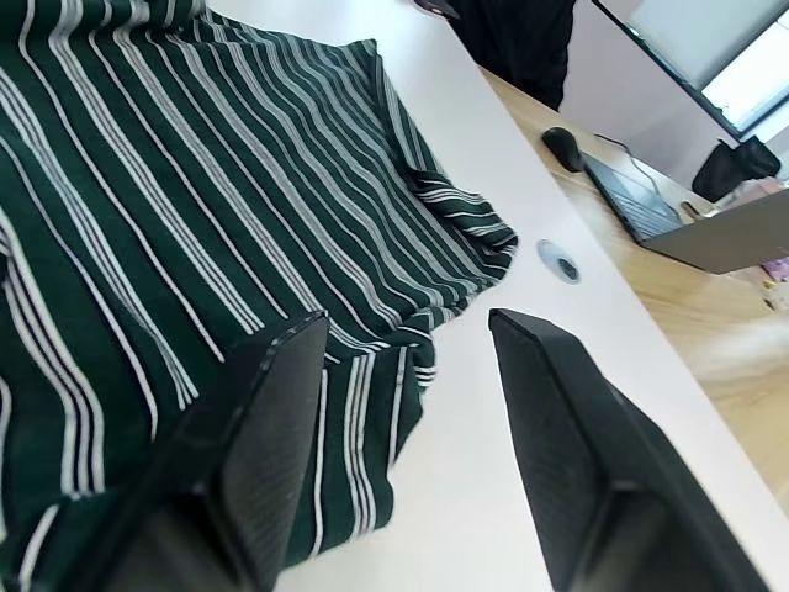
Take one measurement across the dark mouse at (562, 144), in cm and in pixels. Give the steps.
Actual size ≈ 8.3 cm
Edges: (551, 129), (581, 171)
Size in the image = √((581 - 551)² + (171 - 129)²) = 52 px
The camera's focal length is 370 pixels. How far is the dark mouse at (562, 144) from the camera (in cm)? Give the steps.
Depth = focal length × actual size / size in the image = 370 × 8.3 / 52 = 59.1 cm
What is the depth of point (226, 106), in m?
0.244
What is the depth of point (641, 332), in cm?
37.6
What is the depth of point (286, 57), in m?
0.316
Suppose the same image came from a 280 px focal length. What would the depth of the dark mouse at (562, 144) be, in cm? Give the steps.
Depth = focal length × actual size / size in the image = 280 × 8.3 / 52 = 44.7 cm
